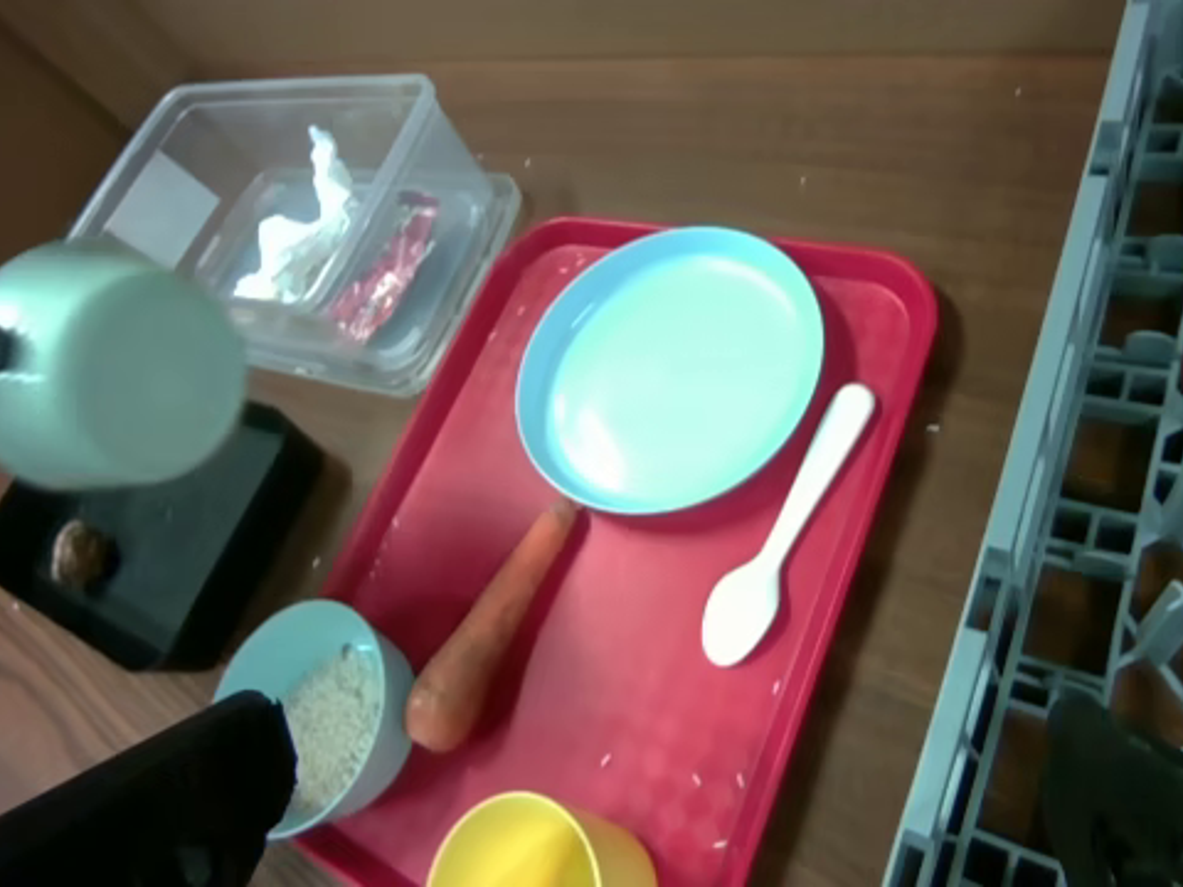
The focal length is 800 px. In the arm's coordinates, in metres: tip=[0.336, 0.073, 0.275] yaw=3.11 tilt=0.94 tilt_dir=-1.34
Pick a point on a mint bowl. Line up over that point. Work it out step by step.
Mint bowl: at (97, 360)
Spot straight below the gripper: (887, 816)
Offset right in the picture: about -0.279 m
Offset up in the picture: about 0.164 m
Picture right, in the arm's axes = (cos(yaw), sin(yaw)) = (cos(3.11), sin(3.11)) = (-1.000, 0.032)
Picture up, in the arm's axes = (-sin(yaw), cos(yaw)) = (-0.032, -1.000)
Move = offset right * picture right + offset up * picture up = -0.279 * (-1.000, 0.032) + 0.164 * (-0.032, -1.000) = (0.274, -0.173) m
New position = tip + move = (0.336, 0.073) + (0.274, -0.173) = (0.610, -0.100) m
Distance to move = sqrt(0.274^2 + (-0.173)^2) = 0.324 m
Lined up before moving (within 0.02 m)? 0.324 >= 0.02, so no
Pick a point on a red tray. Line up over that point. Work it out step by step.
Red tray: at (622, 666)
Spot straight below the gripper: (887, 816)
Offset right in the picture: about -0.123 m
Offset up in the picture: about 0.070 m
Picture right, in the arm's axes = (cos(yaw), sin(yaw)) = (cos(3.11), sin(3.11)) = (-1.000, 0.032)
Picture up, in the arm's axes = (-sin(yaw), cos(yaw)) = (-0.032, -1.000)
Move = offset right * picture right + offset up * picture up = -0.123 * (-1.000, 0.032) + 0.070 * (-0.032, -1.000) = (0.121, -0.074) m
New position = tip + move = (0.336, 0.073) + (0.121, -0.074) = (0.457, -0.001) m
Distance to move = sqrt(0.121^2 + (-0.074)^2) = 0.142 m
Lined up before moving (within 0.02 m)? 0.142 >= 0.02, so no
